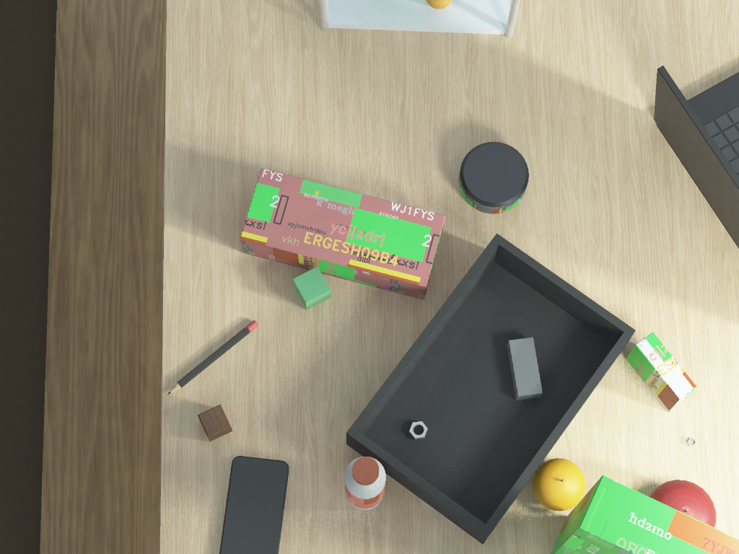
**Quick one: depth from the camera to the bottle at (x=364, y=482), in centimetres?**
189 centimeters.

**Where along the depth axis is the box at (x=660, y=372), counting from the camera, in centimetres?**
200 centimeters.

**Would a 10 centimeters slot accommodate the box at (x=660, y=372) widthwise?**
Yes.

